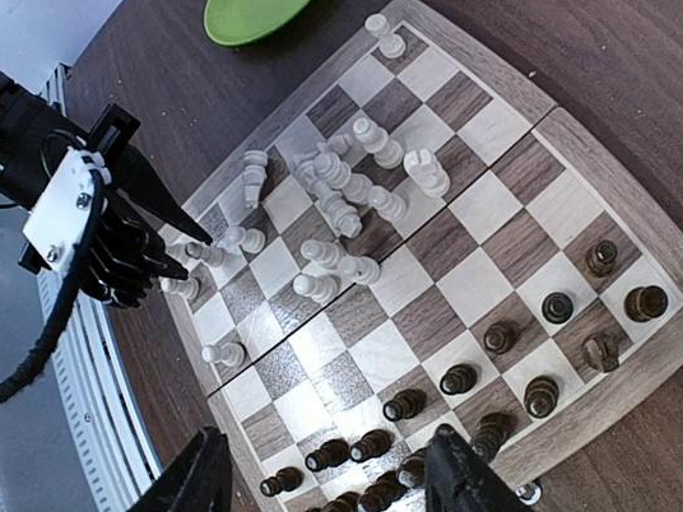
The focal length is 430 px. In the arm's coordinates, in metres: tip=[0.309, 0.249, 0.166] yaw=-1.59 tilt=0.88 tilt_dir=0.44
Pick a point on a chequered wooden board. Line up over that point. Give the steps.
Chequered wooden board: pixel (474, 257)
Where the gripper would land: (448, 398)
Offset right in the image ≈ 0.020 m
Offset up in the image ≈ 0.070 m
Image right, in the arm's axes = (cos(yaw), sin(yaw)) = (cos(-1.59), sin(-1.59)) = (-0.019, -1.000)
Image up, in the arm's axes = (-sin(yaw), cos(yaw)) = (1.000, -0.019)
Move = offset right · image right + offset up · image up = 0.020 · (-0.019, -1.000) + 0.070 · (1.000, -0.019) = (0.070, -0.021) m
New position = tip + move = (0.309, 0.249) + (0.070, -0.021) = (0.379, 0.228) m
Length of the move = √(0.070² + (-0.021)²) = 0.073 m
Lined up before the move (within 0.02 m)? 0.073 ≥ 0.02, so no
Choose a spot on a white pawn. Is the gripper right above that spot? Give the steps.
White pawn: pixel (386, 152)
Where the gripper would land: (448, 398)
Offset right in the image ≈ -0.019 m
Offset up in the image ≈ 0.133 m
Image right, in the arm's axes = (cos(yaw), sin(yaw)) = (cos(-1.59), sin(-1.59)) = (-0.019, -1.000)
Image up, in the arm's axes = (-sin(yaw), cos(yaw)) = (1.000, -0.019)
Move = offset right · image right + offset up · image up = -0.019 · (-0.019, -1.000) + 0.133 · (1.000, -0.019) = (0.133, 0.016) m
New position = tip + move = (0.309, 0.249) + (0.133, 0.016) = (0.442, 0.265) m
Length of the move = √(0.133² + 0.016²) = 0.134 m
Lined up (within 0.02 m)? 0.134 ≥ 0.02, so no
